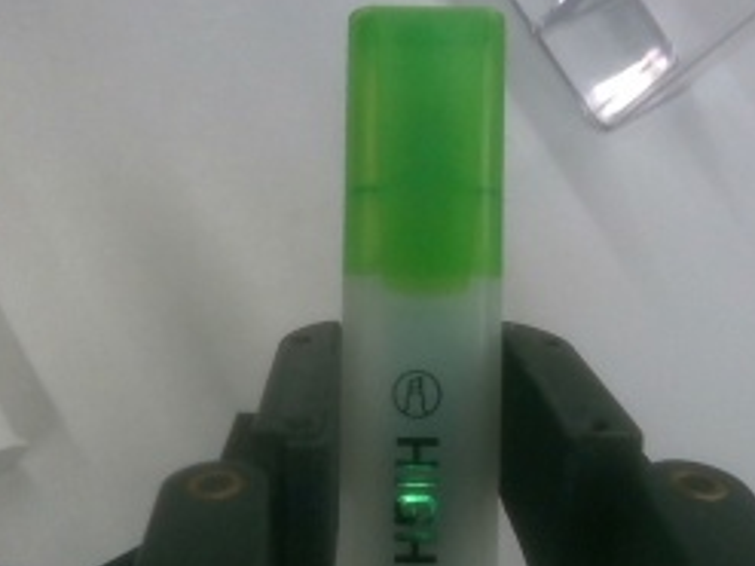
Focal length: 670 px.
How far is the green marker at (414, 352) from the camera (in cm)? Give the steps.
Real span ~ 1.8 cm
Endpoints: (344, 351), (497, 354)
Span in pixels = sqrt((497 - 344)**2 + (354 - 351)**2) = 153 px
Distance from the camera = focal length * real span / span in pixels = 670 * 1.8 / 153 = 7.9 cm
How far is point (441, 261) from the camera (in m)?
0.077
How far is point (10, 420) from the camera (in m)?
0.147
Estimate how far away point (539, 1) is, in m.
0.221
